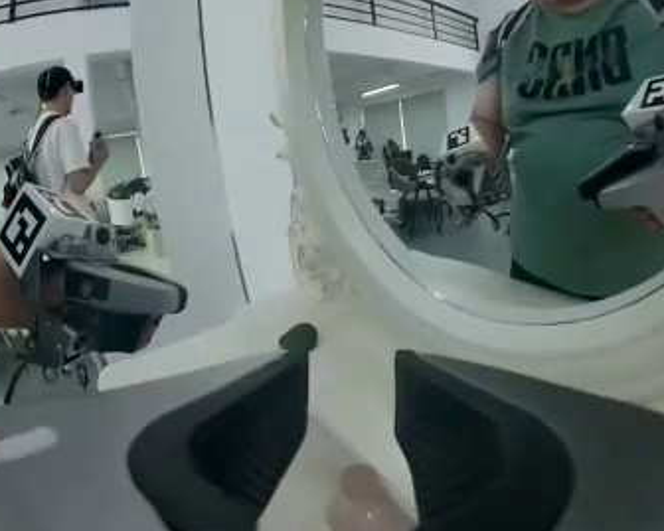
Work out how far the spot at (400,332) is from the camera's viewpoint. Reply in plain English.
The spot at (400,332) has a depth from the camera of 359 millimeters.

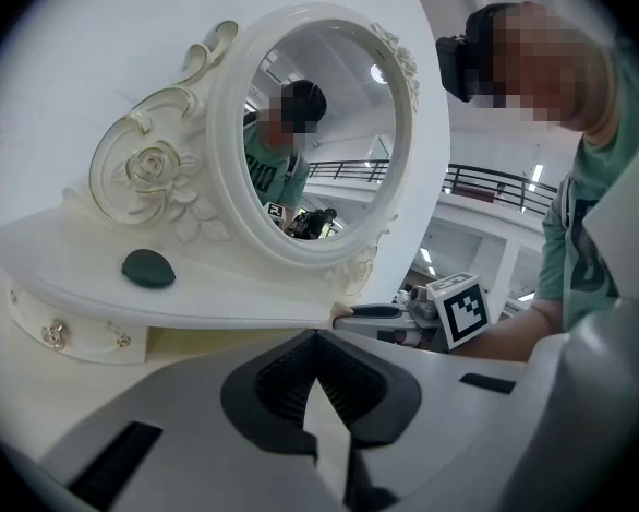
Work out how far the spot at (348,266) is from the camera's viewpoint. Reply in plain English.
The spot at (348,266) has a depth from the camera of 478 millimeters.

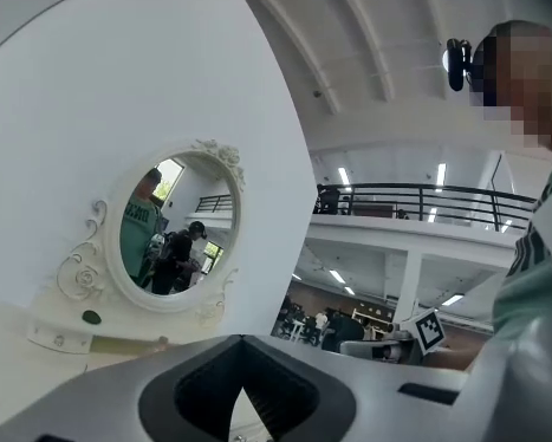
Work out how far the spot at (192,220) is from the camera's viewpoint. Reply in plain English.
The spot at (192,220) has a depth from the camera of 623 millimeters.

